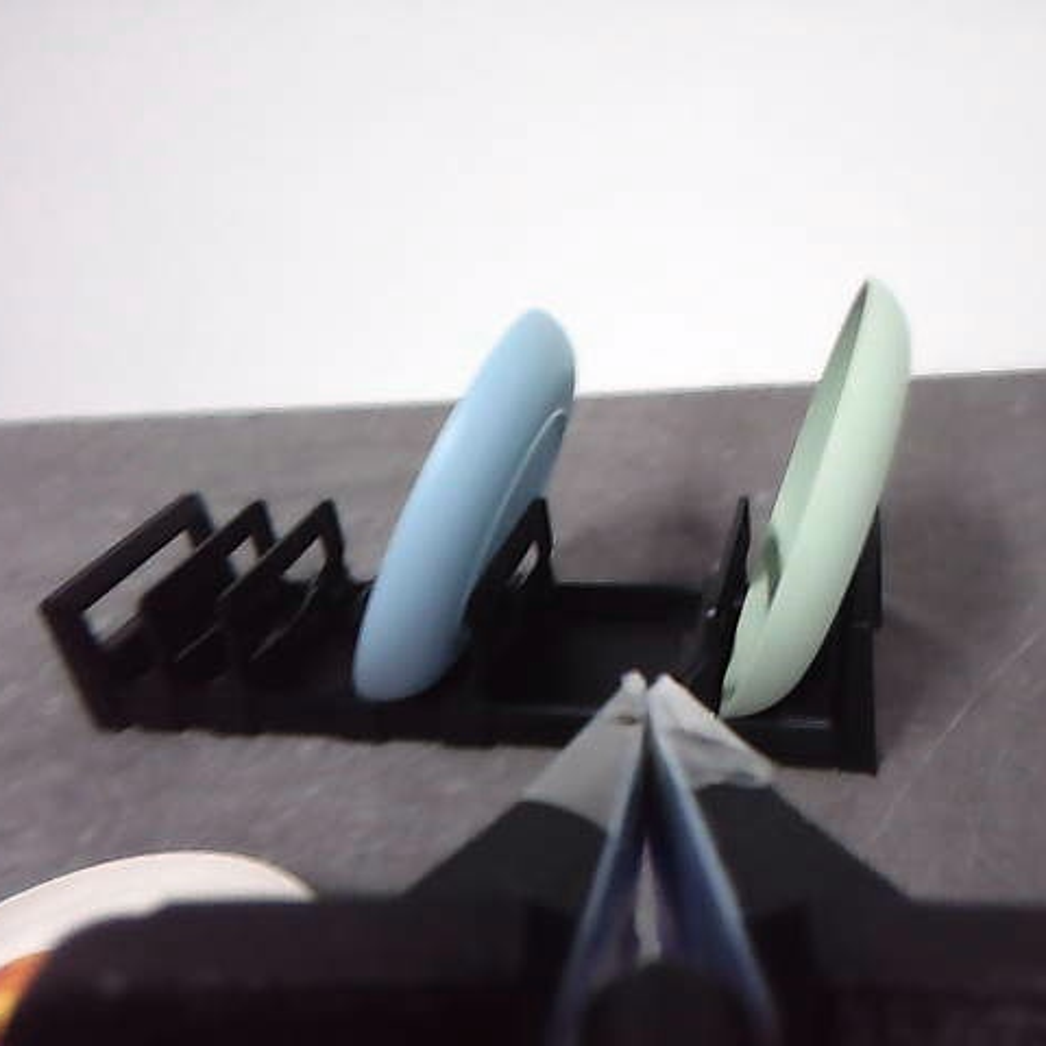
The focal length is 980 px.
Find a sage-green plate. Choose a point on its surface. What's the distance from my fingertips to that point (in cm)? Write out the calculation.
Where the fingertips would meet: at (648, 709), depth ≈ 13.4 cm
Sage-green plate: at (837, 469), depth ≈ 34.3 cm
Ahead = object depth − fingertip depth = 34.3 − 13.4 = 20.9 cm
Right of the fingertips ≈ 6.6 cm
Down from the fingertips ≈ -4.3 cm
Distance = √(ahead² + right² + down²) = √(20.9² + 6.6² + (-4.3)²) = 22.3 cm
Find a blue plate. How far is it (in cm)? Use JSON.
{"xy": [489, 467], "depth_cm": 38.5}
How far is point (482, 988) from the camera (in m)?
0.053
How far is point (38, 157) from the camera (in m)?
0.837
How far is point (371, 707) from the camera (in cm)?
46.9
